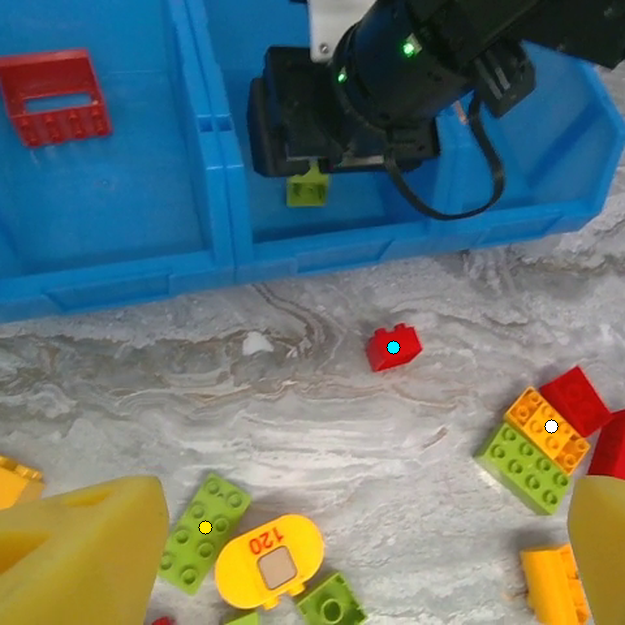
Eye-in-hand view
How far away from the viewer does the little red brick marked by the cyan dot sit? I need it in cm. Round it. Relative to the camera, the little red brick marked by the cyan dot sits at a depth of 36 centimeters.
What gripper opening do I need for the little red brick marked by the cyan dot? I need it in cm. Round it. Width-wise, the little red brick marked by the cyan dot comes in at 4 centimeters.
